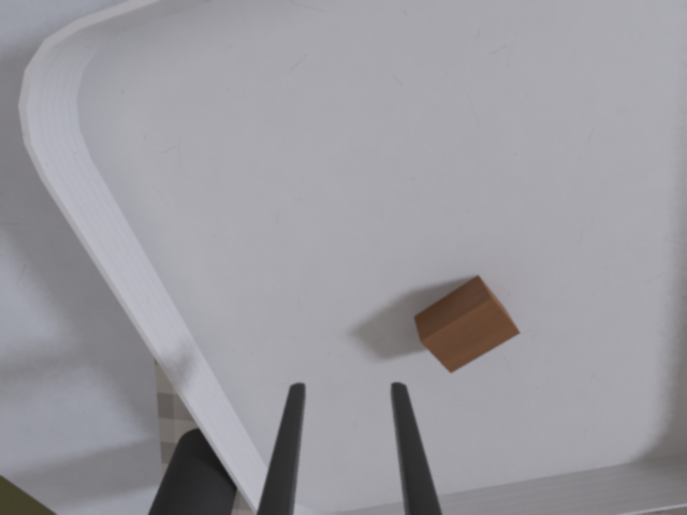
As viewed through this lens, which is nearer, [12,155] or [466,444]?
[12,155]

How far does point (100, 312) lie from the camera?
0.18 meters

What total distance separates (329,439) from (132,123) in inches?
6.63

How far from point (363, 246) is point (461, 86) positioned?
65mm

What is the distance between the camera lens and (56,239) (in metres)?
0.16

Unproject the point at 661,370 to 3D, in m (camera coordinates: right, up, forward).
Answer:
(0.147, -0.052, 0.189)

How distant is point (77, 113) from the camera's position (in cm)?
13.7

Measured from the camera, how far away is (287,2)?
0.12 metres

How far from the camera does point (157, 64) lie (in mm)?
131

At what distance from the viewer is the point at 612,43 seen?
0.13 m

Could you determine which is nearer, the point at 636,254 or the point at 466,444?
the point at 636,254

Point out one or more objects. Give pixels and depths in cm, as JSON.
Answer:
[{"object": "tray", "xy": [376, 207], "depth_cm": 15.3}, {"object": "block", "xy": [465, 325], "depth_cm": 15.7}]

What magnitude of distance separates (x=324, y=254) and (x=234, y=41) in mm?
79

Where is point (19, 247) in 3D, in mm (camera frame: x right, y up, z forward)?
(-129, 4, 164)

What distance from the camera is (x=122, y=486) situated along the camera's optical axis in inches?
9.20

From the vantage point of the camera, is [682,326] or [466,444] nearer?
[682,326]

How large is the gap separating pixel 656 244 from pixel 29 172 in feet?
0.78

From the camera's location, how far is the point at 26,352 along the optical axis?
0.19 metres
